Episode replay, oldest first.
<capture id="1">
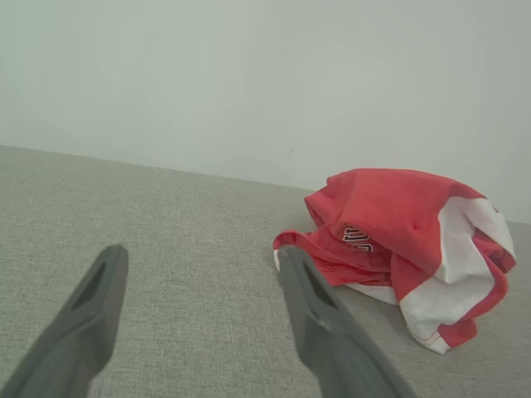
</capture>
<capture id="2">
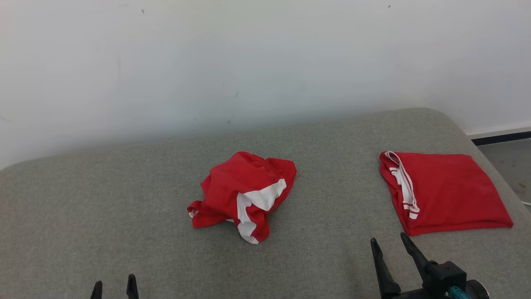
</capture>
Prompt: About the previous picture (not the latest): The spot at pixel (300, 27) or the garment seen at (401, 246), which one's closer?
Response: the garment seen at (401, 246)

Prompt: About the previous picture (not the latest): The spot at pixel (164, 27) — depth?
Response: about 57 centimeters

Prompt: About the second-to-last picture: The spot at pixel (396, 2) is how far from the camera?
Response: about 64 centimeters

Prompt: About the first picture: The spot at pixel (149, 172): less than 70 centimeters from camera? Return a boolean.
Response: true

